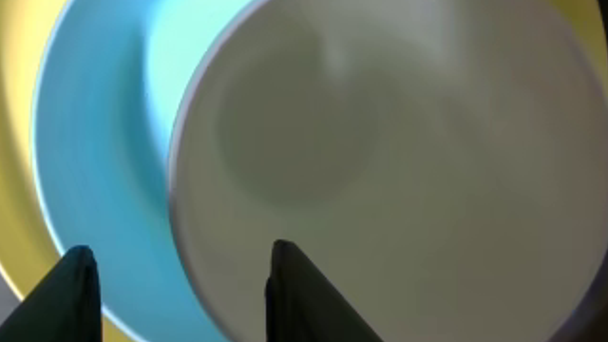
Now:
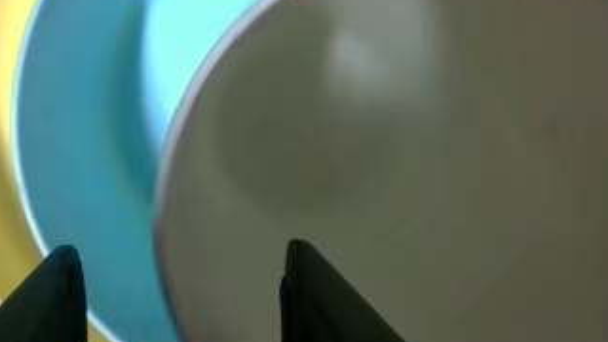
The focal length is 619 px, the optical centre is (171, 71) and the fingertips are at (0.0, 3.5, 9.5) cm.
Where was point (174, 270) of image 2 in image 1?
[197, 266]
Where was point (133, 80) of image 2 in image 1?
[139, 104]
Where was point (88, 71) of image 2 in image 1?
[96, 100]
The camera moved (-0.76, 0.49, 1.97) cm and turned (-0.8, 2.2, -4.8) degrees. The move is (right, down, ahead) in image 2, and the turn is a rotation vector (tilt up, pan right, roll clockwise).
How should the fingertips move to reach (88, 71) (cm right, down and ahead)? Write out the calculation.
In image 1: (96, 100)
Lens distortion: small
Corrected for the turn = (96, 100) rotated by (0.8, -2.2, 4.8) degrees = (70, 84)
Shift in x = 70 - 88 = -18 px
Pixels from centre = 70 - 171 = -101 px
Depth = (focal length * move right - pixels from centre * move ahead) / shift = (619 * (-0.76) - (-101) * 1.97) / (-18) = (-470.44 - (-198.97)) / (-18) = -271.47 / (-18) = 15.1 cm
Right of the camera = (x - centre x) * depth / focal length = (88 - 171) * 15.1 / 619 = -2.0 cm
Down from the camera = (y - centre y) * depth / focal length = (71 - 71) * 15.1 / 619 = 0.0 cm
Offset = (right, down, depth) - fingertips = (-2.0, 0.0, 15.1) - (0.0, 3.5, 9.5) = (-2.0, -3.5, 5.6) cm
If I closed now, would that point be between the fingertips? no
